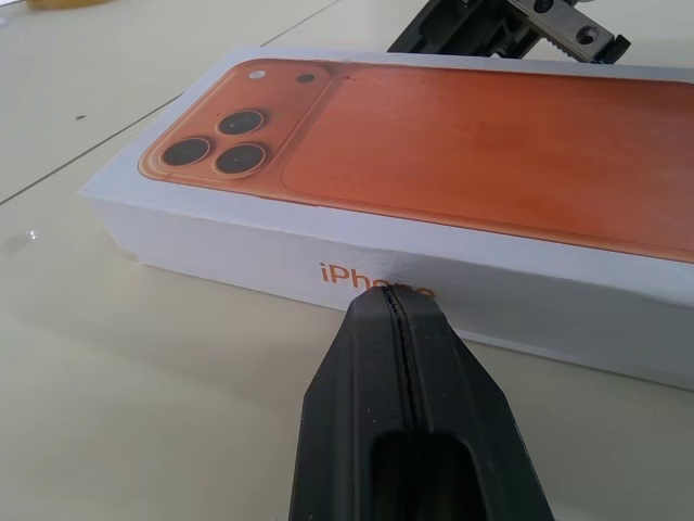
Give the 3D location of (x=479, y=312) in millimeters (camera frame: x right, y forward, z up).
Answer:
(31, 99, -12)

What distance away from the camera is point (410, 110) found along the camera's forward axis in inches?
5.06

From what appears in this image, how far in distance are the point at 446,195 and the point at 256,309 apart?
67mm

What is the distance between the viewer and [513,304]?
0.304 ft

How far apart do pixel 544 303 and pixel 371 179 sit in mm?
49

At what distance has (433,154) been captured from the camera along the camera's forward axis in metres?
0.11

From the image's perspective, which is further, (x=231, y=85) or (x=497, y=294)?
(x=231, y=85)

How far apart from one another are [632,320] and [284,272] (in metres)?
0.08

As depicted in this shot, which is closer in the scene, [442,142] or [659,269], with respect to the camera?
[659,269]

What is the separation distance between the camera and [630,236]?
3.42 inches

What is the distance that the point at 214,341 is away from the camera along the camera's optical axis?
0.12 metres

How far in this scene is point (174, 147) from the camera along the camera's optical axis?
13.1cm

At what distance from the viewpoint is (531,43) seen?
17.0 centimetres

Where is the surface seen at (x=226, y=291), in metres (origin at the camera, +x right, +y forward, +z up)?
(-0.039, 0.139, -0.010)

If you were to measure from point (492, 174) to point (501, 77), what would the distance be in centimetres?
5.3

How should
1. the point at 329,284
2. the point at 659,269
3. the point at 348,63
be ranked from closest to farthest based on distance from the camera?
the point at 659,269, the point at 329,284, the point at 348,63

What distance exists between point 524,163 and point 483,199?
0.02 metres

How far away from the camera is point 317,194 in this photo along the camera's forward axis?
0.11 m

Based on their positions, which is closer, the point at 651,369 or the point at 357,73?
the point at 651,369

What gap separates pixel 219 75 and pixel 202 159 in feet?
0.19

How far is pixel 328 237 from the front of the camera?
0.313 feet

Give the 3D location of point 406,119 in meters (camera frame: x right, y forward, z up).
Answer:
(0.018, 0.125, 0.042)

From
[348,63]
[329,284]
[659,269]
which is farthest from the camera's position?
[348,63]
